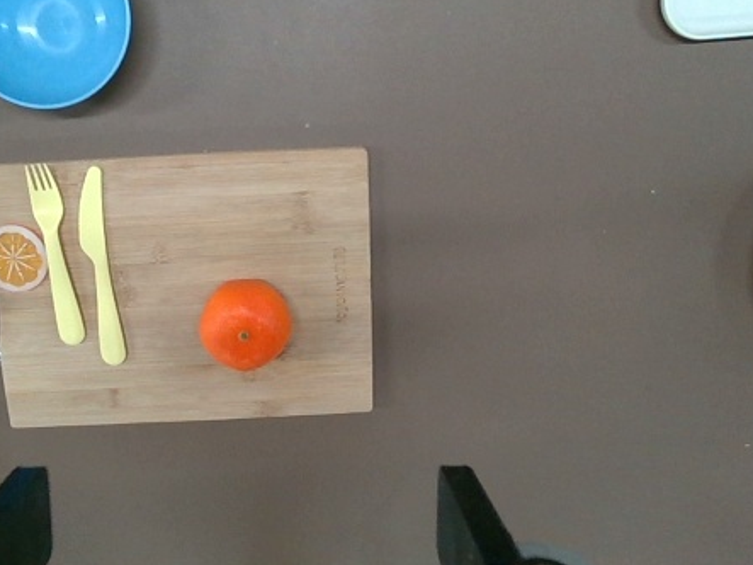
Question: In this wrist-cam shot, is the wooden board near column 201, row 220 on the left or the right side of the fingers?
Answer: That's left.

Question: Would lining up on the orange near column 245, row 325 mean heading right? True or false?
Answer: False.

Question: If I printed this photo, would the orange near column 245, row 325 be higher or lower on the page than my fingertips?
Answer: The orange near column 245, row 325 is higher in the photo.

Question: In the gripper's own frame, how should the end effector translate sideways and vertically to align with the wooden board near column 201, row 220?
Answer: It's 63 millimetres left and 37 millimetres up.

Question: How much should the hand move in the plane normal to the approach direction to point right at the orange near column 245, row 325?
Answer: Move 23 millimetres left and 42 millimetres down.

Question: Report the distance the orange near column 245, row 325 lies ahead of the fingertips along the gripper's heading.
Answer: Estimated 351 millimetres.

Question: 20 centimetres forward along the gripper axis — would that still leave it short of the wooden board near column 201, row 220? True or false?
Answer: True.

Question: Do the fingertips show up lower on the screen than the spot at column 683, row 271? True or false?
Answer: True.

